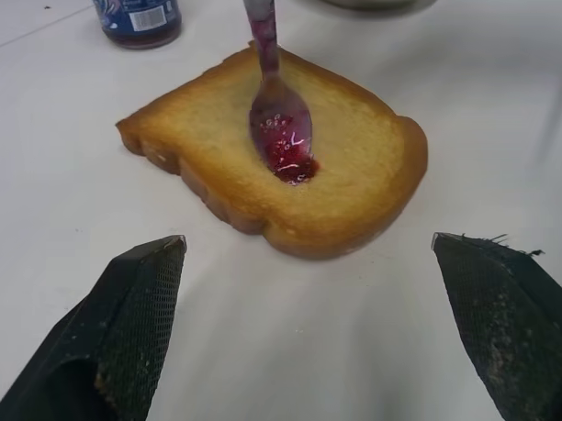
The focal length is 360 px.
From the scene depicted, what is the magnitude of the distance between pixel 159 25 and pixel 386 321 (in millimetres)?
234

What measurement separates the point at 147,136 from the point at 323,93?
9.5 cm

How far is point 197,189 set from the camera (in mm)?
174

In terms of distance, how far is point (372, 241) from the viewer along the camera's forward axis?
16.5cm

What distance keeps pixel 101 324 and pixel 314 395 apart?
0.091 metres

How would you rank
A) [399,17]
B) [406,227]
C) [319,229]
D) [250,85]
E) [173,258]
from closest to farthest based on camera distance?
[173,258] → [319,229] → [406,227] → [250,85] → [399,17]

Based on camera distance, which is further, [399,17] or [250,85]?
[399,17]

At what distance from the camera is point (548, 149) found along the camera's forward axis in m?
0.201

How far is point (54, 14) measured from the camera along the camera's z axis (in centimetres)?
28.5

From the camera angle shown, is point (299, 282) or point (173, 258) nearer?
point (173, 258)

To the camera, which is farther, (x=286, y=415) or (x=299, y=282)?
(x=299, y=282)

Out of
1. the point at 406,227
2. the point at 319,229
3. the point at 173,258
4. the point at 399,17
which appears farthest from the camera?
the point at 399,17

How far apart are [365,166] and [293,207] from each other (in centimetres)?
4.1

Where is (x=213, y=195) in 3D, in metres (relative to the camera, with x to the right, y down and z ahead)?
(-0.030, -0.006, 0.162)

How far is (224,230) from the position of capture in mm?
169

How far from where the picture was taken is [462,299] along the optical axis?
0.088 metres

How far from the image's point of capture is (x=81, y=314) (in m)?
0.064

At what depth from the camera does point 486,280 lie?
78 millimetres

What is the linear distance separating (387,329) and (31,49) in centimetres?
29.6

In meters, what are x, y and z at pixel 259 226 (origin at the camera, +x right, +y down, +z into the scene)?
(-0.009, 0.007, 0.156)

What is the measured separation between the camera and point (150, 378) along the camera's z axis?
0.245ft

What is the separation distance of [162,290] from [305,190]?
0.087m

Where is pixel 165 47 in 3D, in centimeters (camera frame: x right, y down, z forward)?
(-8.2, -11.7, 25.9)
